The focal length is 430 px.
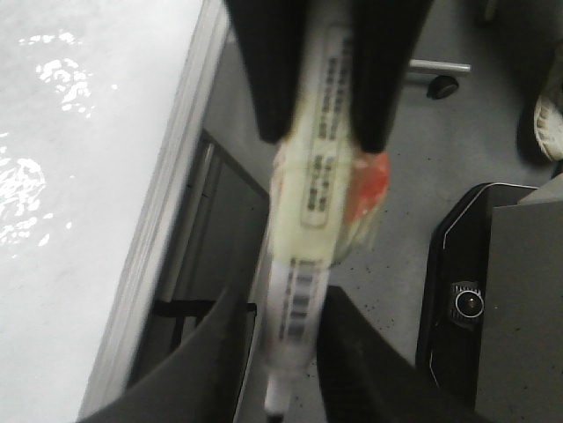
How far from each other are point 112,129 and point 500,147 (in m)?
0.983

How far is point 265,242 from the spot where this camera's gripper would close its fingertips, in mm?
513

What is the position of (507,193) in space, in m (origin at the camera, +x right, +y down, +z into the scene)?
(0.446, -0.001, 0.867)

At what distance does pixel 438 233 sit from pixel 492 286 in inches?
7.98

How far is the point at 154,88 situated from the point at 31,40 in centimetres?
6.4

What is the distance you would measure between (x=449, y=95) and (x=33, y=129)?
1.031 meters

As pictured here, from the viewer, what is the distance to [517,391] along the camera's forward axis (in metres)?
0.620

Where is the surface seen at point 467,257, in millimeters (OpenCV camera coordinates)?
(359, 123, 845)

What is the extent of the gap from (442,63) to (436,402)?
1.082 metres

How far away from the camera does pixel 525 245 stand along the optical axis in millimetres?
670

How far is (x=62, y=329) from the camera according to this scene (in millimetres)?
224

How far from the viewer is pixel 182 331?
0.387 metres

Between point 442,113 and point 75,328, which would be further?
point 442,113

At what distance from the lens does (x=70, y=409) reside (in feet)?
0.739

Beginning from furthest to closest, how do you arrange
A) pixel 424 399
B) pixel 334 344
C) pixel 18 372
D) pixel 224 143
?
pixel 224 143
pixel 18 372
pixel 334 344
pixel 424 399

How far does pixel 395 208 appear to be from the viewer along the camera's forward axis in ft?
3.399

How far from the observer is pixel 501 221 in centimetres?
76.2

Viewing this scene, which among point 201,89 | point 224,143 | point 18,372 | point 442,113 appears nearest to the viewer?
point 18,372

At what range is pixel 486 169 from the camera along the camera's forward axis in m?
1.009

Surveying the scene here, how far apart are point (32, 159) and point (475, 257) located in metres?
0.802

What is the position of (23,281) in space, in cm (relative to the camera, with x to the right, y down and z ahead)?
(-12.6, 4.3, 21.4)

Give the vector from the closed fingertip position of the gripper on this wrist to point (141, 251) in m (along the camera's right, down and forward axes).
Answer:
(-0.079, 0.000, 0.130)

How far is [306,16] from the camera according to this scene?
0.277 feet

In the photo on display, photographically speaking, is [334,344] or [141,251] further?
[141,251]

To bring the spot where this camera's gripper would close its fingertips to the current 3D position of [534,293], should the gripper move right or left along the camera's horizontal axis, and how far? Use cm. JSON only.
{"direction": "right", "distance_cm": 36.1}

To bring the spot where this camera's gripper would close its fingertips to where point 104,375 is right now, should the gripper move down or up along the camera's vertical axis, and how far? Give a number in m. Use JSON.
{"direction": "down", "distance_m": 0.064}
